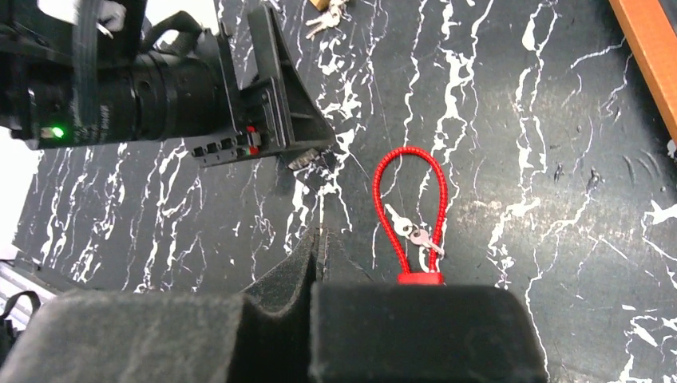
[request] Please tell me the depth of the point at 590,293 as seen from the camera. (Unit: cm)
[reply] 22.5 centimetres
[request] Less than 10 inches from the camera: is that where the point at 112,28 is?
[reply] Yep
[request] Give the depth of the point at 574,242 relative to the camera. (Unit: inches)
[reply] 9.2 inches
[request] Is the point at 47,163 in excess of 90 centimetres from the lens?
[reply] Nope
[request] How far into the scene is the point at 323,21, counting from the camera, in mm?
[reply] 372 millimetres
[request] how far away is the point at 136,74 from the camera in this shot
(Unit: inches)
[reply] 7.9 inches
